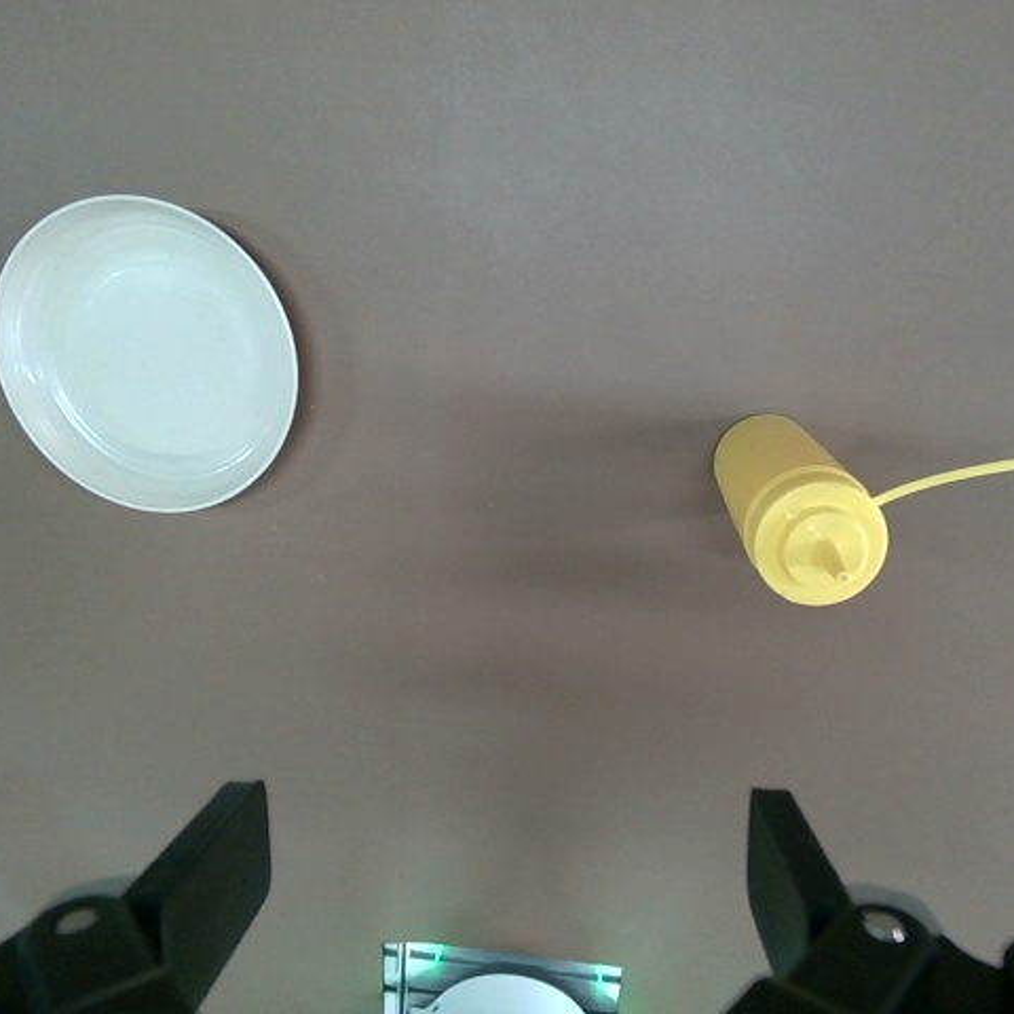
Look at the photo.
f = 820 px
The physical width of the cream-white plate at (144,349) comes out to 20.3 centimetres.
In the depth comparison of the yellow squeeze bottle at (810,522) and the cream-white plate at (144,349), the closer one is the yellow squeeze bottle.
